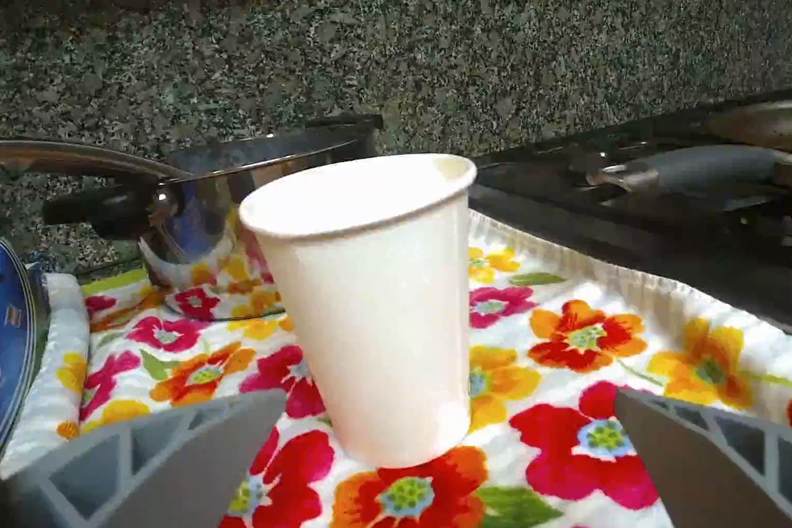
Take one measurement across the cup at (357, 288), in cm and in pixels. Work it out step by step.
Real size ≈ 12.4 cm
Edges: (357, 160), (357, 459)
Size in pixels = 459 - 160 = 299 px
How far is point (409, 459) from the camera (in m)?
0.19
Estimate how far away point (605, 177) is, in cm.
23.1
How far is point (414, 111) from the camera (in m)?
0.64
